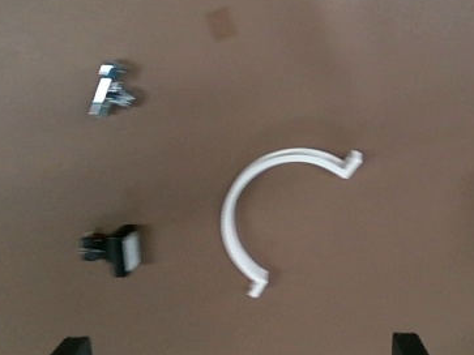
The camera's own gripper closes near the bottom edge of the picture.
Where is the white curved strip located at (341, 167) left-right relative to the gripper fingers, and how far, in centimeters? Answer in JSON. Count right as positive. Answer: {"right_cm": 8}
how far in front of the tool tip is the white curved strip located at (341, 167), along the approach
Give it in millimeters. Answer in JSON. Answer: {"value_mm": 369}
